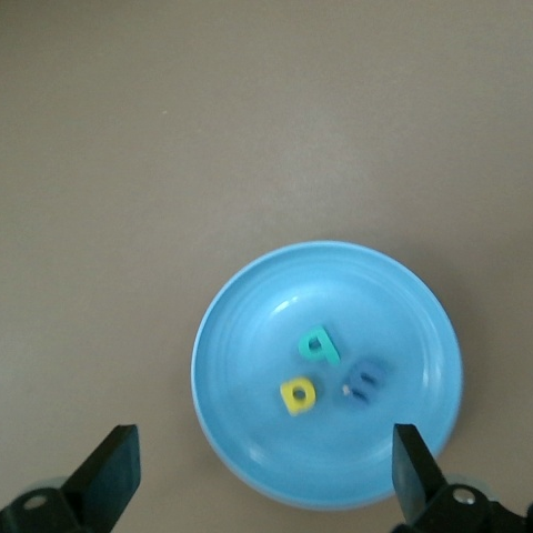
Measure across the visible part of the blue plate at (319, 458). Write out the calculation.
Physical span ≈ 19.8 cm
Opposite edges: (224, 462), (425, 285)
Span in the image = sqrt((425 - 224)^2 + (462 - 285)^2) = 268 px
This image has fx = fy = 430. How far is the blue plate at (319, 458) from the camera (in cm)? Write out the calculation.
Depth = focal length * physical span / span in the image = 430 * 19.8 / 268 = 31.8 cm
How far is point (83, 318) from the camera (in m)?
0.35
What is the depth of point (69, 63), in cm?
34.2
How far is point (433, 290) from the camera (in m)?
0.33
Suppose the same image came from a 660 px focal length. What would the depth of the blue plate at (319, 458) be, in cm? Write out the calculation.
Depth = focal length * physical span / span in the image = 660 * 19.8 / 268 = 48.8 cm
